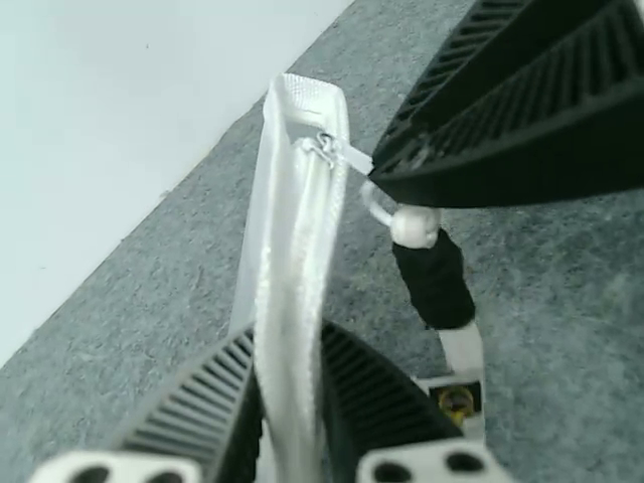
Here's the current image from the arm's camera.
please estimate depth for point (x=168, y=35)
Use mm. 486 millimetres
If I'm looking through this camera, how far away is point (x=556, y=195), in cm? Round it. 7 centimetres
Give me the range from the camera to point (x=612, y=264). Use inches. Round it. 9 inches
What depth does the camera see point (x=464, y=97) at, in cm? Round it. 11 centimetres
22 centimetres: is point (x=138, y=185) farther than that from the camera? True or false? true
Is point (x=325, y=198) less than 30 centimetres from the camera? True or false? true
